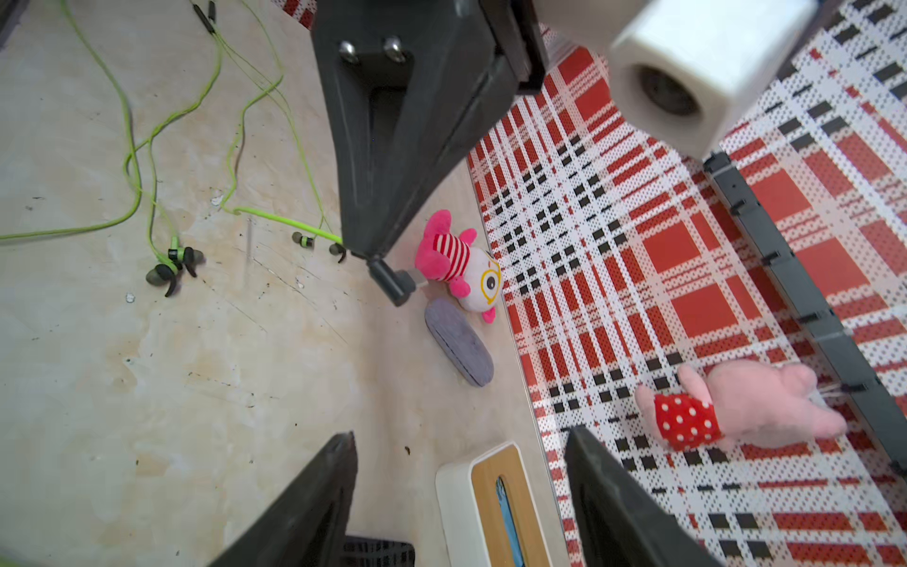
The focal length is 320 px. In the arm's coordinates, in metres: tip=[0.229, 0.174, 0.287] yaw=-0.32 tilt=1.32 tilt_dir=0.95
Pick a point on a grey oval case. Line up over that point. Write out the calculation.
Grey oval case: at (459, 348)
Spot straight below the gripper: (172, 524)
Offset right in the picture ≈ 0.259 m
Offset up in the picture ≈ 0.229 m
Picture right, in the arm's axes = (cos(yaw), sin(yaw)) = (cos(-0.32), sin(-0.32)) = (0.949, -0.315)
Picture up, in the arm's axes = (-sin(yaw), cos(yaw)) = (0.315, 0.949)
Move = offset right × picture right + offset up × picture up = 0.259 × (0.949, -0.315) + 0.229 × (0.315, 0.949) = (0.318, 0.136) m
Target = tip + move = (0.229, 0.174) + (0.318, 0.136) = (0.547, 0.310) m
Distance to move = √(0.318² + 0.136²) = 0.346 m
Lined up already (within 0.02 m)? 0.346 ≥ 0.02, so no
